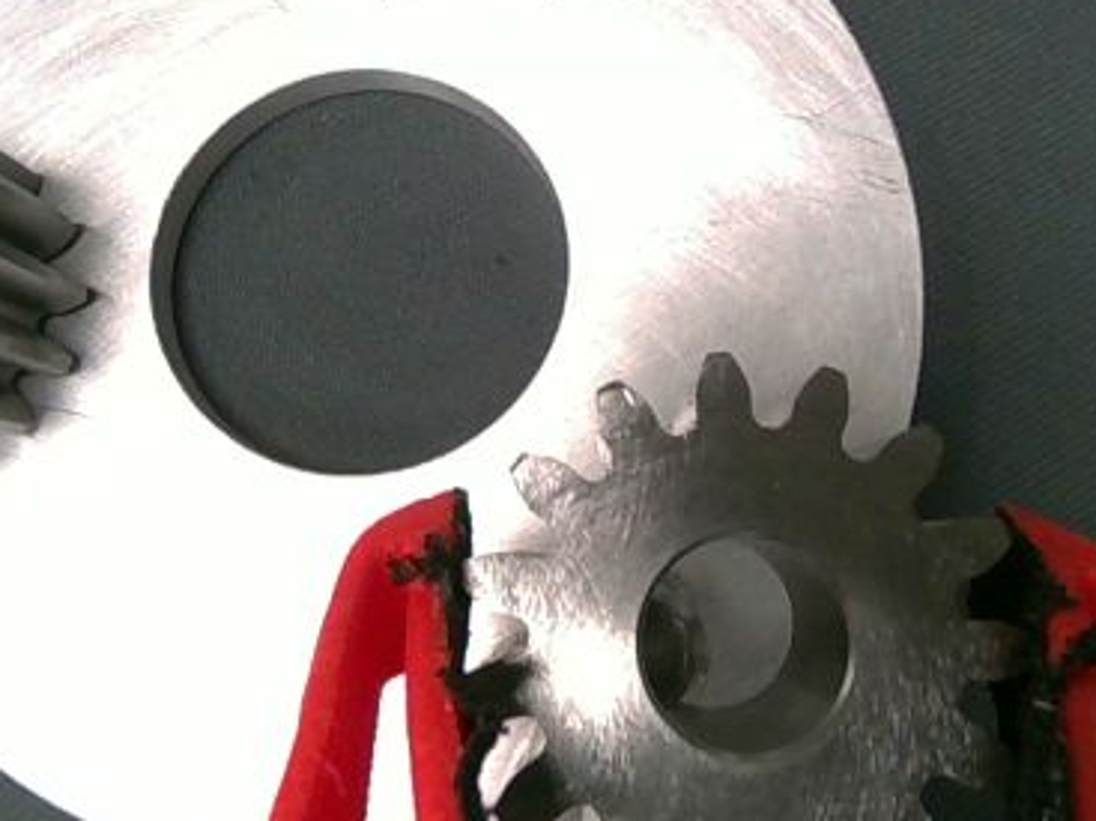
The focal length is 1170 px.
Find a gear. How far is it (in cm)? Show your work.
Position in the image: (751, 652)
Edges: (541, 731), (970, 581)
Apparent size = sqrt((970 - 541)^2 + (731 - 581)^2) = 454 px
Real size: about 3.2 cm
Depth = focal length * real size / apparent size = 1170 * 3.2 / 454 = 8.2 cm
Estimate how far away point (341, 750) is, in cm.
7.1
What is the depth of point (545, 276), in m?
0.145
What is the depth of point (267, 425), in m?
0.140
